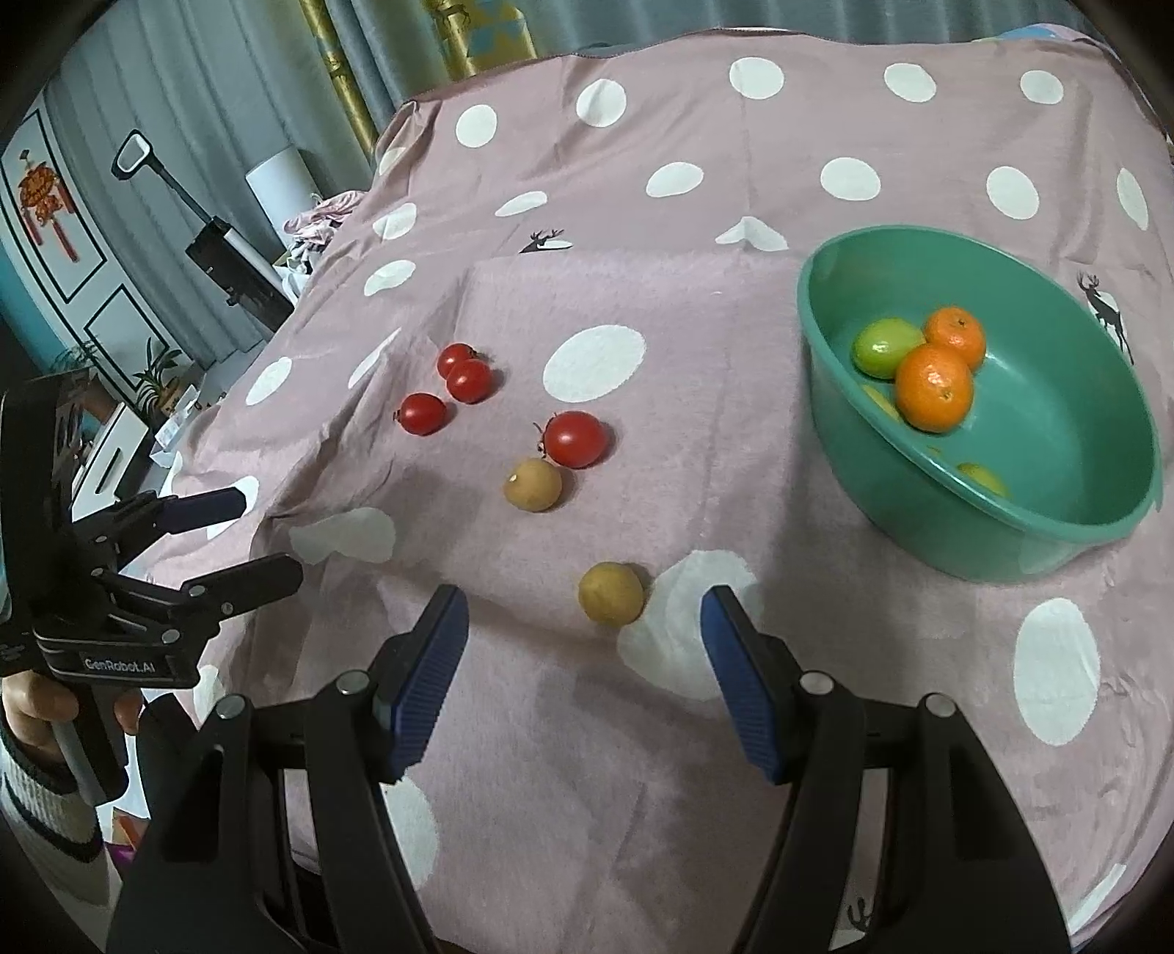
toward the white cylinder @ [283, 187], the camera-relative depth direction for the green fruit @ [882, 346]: farther
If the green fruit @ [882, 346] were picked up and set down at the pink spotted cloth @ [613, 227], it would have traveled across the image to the left.
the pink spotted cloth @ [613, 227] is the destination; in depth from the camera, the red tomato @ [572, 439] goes farther
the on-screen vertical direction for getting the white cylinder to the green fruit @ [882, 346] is down
